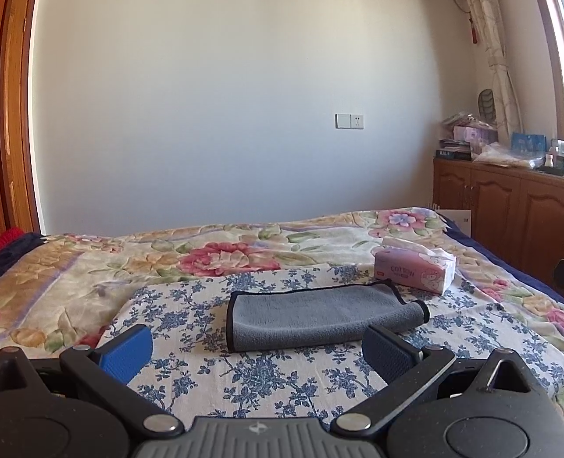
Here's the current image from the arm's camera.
**Question:** Where in the image do you see a pink tissue box, and how far from the camera (in cm)?
**Answer:** (414, 270), 58.2 cm

**Question:** Checking: how far is the blue-flowered white cloth at (256, 369) from my camera right now? Report lengths in cm. Use a full sentence.
**Answer:** The blue-flowered white cloth at (256, 369) appears at a camera distance of 37.2 cm.

**Question:** Which is the closer of the two, the floral blanket at (37, 281) or the spot at pixel (218, 410)? Use a full sentence.
**Answer:** Comparing the floral blanket at (37, 281) and the spot at pixel (218, 410), the smaller distance from the camera belongs to the spot at pixel (218, 410).

